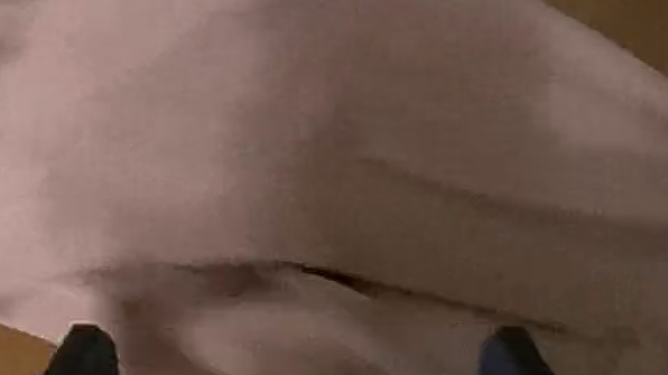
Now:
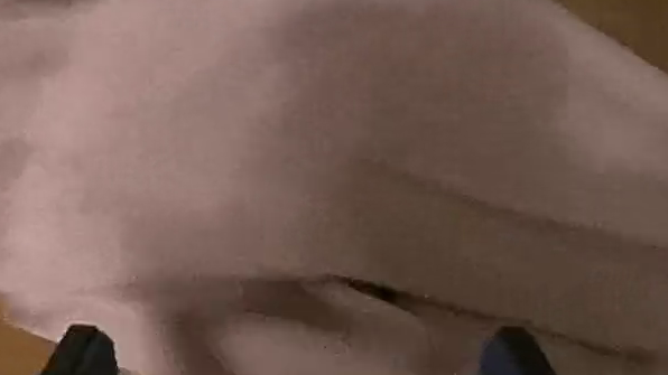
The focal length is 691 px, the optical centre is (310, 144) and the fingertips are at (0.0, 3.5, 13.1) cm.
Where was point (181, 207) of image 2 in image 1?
[142, 193]
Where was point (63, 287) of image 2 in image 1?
[24, 274]
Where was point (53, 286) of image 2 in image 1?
[13, 273]
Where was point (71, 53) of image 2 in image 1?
[31, 40]
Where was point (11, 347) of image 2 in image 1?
out of view
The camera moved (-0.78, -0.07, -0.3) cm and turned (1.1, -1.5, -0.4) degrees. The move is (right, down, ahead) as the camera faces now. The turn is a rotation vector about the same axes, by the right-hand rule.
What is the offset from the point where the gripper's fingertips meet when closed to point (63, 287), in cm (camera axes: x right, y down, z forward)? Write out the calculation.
In image 1: (24, 274)
Lens distortion: too large to triangulate
Depth ≈ 22.1 cm
Right of the camera ≈ -8.4 cm
Down from the camera ≈ 4.8 cm
Offset = (right, down, depth) - fingertips = (-8.4, 4.8, 22.1) - (0.0, 3.5, 13.1) = (-8.4, 1.3, 9.0) cm
Between the fingers? no
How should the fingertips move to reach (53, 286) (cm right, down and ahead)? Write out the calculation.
In image 1: (13, 273)
Lens distortion: too large to triangulate
Depth ≈ 22.2 cm
Right of the camera ≈ -8.8 cm
Down from the camera ≈ 4.8 cm
Offset = (right, down, depth) - fingertips = (-8.8, 4.8, 22.2) - (0.0, 3.5, 13.1) = (-8.8, 1.3, 9.1) cm
Between the fingers? no
